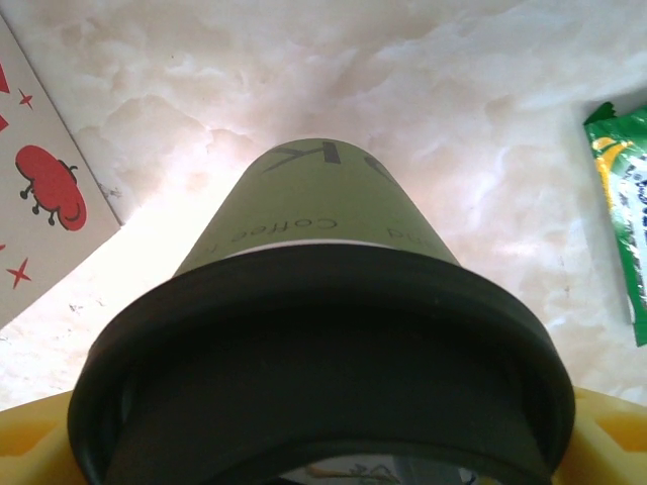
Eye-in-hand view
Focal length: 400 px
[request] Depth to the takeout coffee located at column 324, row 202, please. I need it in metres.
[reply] 0.078
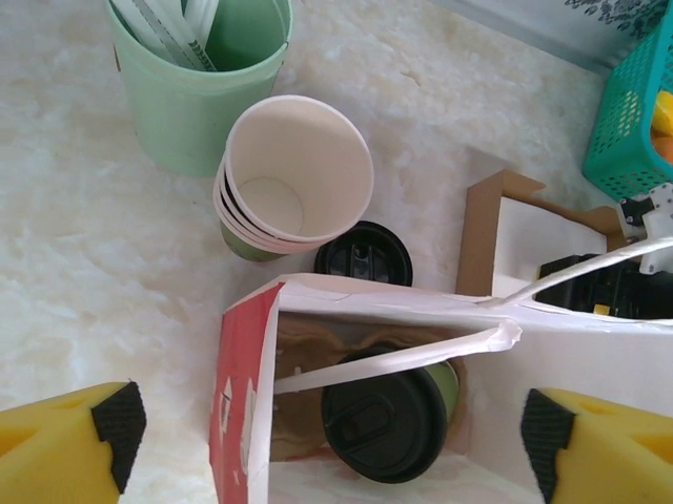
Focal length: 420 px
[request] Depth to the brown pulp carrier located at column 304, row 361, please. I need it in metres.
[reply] 0.352
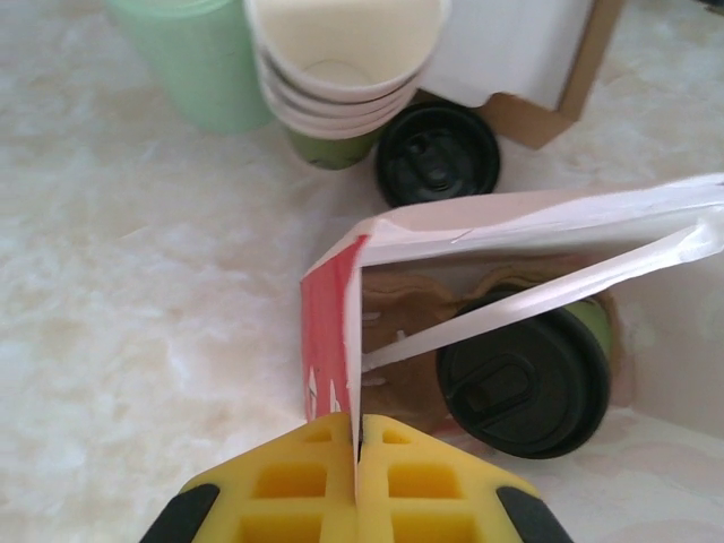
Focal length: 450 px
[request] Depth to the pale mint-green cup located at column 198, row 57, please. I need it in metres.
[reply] 0.237
